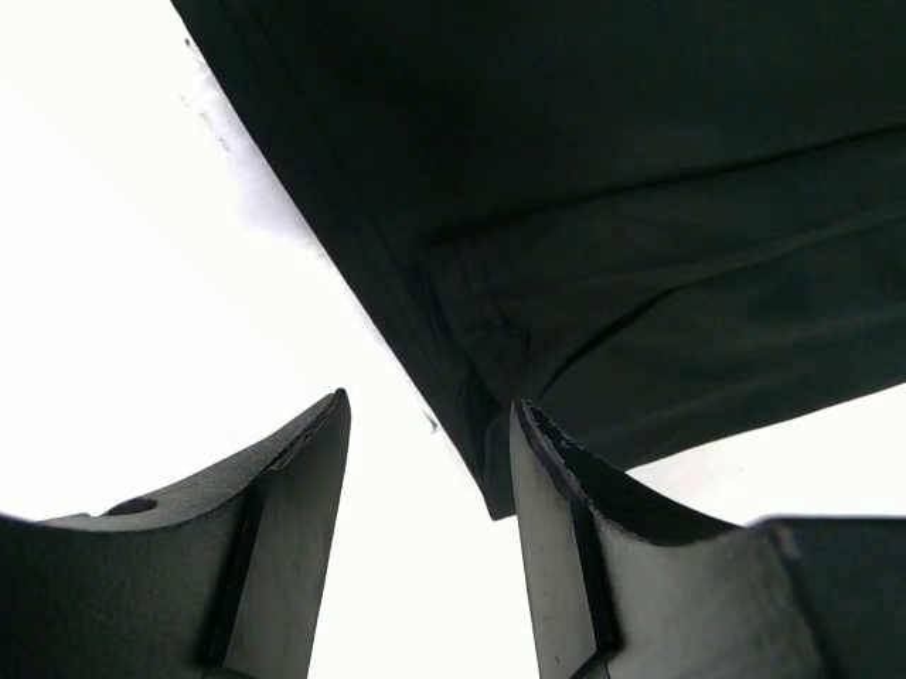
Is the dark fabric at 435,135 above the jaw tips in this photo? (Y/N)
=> Y
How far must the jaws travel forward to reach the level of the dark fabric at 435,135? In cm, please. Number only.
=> 6.7
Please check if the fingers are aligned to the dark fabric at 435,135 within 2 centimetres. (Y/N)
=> N
